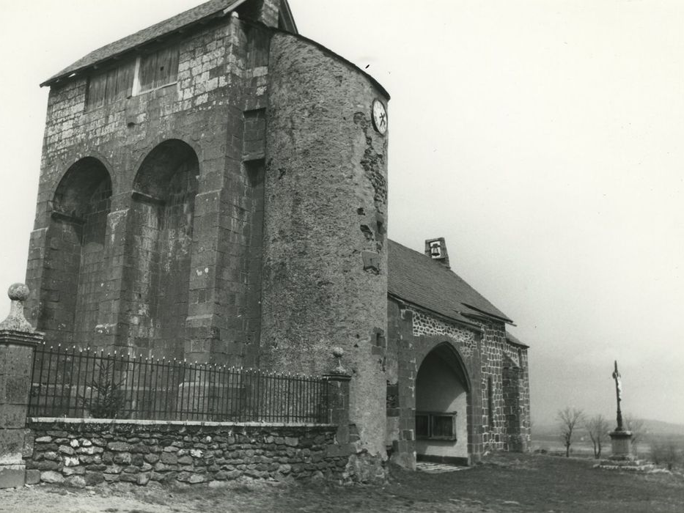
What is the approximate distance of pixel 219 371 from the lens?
10.3 m

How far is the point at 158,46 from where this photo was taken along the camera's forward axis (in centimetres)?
1602

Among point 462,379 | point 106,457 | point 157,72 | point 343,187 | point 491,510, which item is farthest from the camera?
point 462,379

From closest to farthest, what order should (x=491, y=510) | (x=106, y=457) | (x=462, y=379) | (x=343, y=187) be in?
(x=106, y=457) < (x=491, y=510) < (x=343, y=187) < (x=462, y=379)

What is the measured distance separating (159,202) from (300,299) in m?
5.06

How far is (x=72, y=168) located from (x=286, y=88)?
21.5 feet

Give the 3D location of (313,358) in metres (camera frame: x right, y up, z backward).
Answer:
(-0.55, -1.96, -12.62)

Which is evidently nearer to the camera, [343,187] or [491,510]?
[491,510]

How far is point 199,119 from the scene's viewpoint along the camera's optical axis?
14577mm

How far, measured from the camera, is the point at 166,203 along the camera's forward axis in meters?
15.8

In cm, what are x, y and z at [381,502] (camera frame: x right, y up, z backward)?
(64, -400, -1068)

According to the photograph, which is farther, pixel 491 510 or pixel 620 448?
pixel 620 448

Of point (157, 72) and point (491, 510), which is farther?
point (157, 72)

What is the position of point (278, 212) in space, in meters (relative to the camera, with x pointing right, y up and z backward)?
(-1.31, 0.92, -13.53)

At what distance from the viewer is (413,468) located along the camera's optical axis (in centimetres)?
1540

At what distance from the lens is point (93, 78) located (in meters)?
17.2

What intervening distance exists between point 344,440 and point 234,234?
190 inches

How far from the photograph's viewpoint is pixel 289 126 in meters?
13.8

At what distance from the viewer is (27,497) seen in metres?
7.49

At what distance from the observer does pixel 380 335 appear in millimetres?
13366

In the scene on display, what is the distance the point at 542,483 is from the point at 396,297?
529 cm

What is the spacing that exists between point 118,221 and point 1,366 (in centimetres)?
749

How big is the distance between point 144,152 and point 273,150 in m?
3.51
